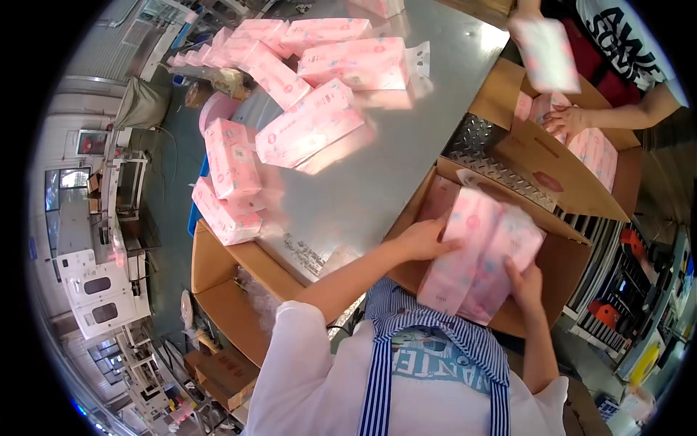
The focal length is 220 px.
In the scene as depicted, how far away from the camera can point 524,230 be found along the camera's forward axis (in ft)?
1.034

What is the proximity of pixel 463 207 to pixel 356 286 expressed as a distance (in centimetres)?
23.5

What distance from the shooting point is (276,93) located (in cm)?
45.0

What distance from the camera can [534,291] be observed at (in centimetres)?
30.8

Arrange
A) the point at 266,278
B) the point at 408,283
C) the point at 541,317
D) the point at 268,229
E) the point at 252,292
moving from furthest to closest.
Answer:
the point at 252,292
the point at 268,229
the point at 266,278
the point at 408,283
the point at 541,317

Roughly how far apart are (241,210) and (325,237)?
263mm

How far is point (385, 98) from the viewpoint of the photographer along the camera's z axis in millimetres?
545

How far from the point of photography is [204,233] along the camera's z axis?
2.099ft

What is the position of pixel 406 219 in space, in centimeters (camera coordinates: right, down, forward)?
(9.1, -1.8, 55.1)

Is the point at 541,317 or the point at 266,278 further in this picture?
the point at 266,278

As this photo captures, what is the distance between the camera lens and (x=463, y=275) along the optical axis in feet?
1.286

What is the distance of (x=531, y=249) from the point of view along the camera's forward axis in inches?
12.52

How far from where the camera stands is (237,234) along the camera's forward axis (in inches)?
21.56

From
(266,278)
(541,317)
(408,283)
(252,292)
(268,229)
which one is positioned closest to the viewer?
(541,317)

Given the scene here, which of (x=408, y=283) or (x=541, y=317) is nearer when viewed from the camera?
(x=541, y=317)

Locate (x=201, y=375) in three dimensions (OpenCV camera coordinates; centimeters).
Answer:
(-189.8, 167.9, 154.5)

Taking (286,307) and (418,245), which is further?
(418,245)

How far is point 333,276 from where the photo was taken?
1.190 feet

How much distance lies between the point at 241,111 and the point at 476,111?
2367mm

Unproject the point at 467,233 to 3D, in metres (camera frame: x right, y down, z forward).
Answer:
(0.177, 0.012, 0.378)

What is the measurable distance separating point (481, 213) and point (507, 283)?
147 millimetres

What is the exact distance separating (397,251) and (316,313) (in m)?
0.172

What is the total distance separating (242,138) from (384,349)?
68.5cm
